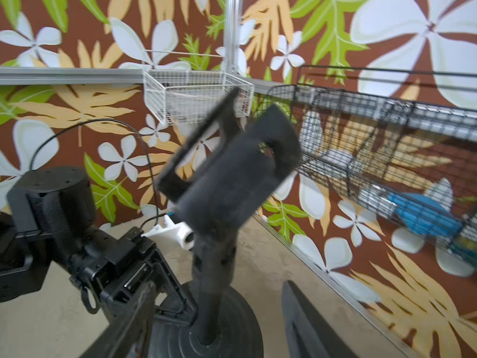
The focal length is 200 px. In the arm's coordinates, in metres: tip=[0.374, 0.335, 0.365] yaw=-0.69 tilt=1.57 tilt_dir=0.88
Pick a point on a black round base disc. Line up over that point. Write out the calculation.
Black round base disc: pixel (175, 342)
Going straight down, the gripper lands at: (218, 293)
Gap right in the picture ≈ -0.032 m
Gap up in the picture ≈ 0.039 m (measured in the arm's xy plane; from this camera angle, the point appears below the landing spot)
Picture right, in the arm's axes = (cos(yaw), sin(yaw)) = (cos(-0.69), sin(-0.69)) = (0.771, -0.637)
Picture up, in the arm's axes = (-sin(yaw), cos(yaw)) = (0.637, 0.771)
Move = gap right × picture right + gap up × picture up = -0.032 × (0.771, -0.637) + 0.039 × (0.637, 0.771) = (0.000, 0.050) m
Goal = tip + move = (0.374, 0.335) + (0.000, 0.050) = (0.374, 0.385) m
Distance to move = √(0.000² + 0.050²) = 0.050 m
Lined up already (within 0.02 m)? 0.050 ≥ 0.02, so no
